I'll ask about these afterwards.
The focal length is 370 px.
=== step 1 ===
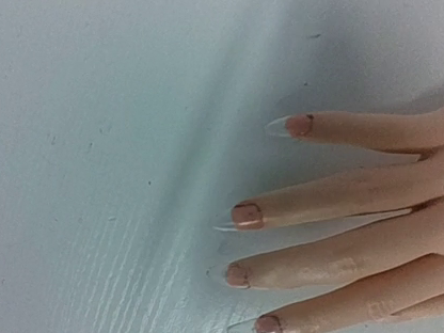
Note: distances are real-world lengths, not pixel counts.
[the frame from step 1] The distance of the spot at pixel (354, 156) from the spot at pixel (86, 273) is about 14 cm.
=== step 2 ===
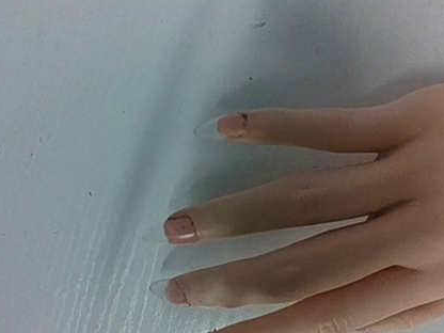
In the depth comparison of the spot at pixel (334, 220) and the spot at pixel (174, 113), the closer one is the spot at pixel (334, 220).
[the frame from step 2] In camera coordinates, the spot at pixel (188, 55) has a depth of 15 cm.
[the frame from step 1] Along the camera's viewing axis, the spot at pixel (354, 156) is 15 cm out.
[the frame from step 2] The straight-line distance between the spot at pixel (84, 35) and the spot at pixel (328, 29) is 11 cm.
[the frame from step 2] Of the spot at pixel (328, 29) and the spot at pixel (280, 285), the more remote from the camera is the spot at pixel (328, 29).
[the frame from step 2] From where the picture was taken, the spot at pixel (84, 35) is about 16 cm away.
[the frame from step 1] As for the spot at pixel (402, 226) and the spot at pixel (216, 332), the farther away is the spot at pixel (216, 332).
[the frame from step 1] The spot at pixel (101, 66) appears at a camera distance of 18 cm.
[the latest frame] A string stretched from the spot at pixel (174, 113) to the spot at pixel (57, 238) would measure 8 cm.
